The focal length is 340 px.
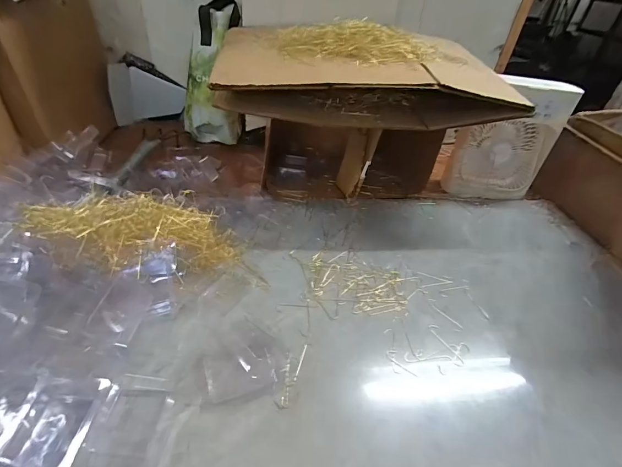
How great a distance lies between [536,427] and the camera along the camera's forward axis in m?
0.401

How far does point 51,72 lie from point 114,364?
620mm

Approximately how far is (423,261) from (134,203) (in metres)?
0.457

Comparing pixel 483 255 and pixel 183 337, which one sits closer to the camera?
pixel 183 337

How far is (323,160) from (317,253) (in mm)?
341

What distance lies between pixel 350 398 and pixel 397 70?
47.7 centimetres

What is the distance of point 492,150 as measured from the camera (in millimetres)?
773

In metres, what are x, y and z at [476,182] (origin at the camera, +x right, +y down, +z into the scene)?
(0.380, -0.118, 0.787)

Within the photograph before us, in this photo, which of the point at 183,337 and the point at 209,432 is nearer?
the point at 209,432

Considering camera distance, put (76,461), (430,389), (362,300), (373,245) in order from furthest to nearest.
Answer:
1. (373,245)
2. (362,300)
3. (430,389)
4. (76,461)

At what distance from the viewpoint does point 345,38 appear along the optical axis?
595 millimetres

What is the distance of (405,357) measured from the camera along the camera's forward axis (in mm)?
450

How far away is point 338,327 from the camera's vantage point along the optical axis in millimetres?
474

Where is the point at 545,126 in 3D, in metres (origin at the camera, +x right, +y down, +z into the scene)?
(0.500, -0.227, 0.732)

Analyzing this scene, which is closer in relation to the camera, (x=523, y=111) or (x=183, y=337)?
(x=183, y=337)

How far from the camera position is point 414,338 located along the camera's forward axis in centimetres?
47.4

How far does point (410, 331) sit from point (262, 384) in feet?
0.711

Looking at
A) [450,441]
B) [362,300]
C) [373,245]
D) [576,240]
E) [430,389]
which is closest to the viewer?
[450,441]

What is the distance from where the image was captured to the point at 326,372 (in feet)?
1.391

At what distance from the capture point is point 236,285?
0.511 meters

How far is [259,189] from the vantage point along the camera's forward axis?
2.251 feet

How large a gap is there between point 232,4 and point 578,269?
0.919 m

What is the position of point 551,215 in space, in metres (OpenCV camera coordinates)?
(0.544, -0.040, 0.777)
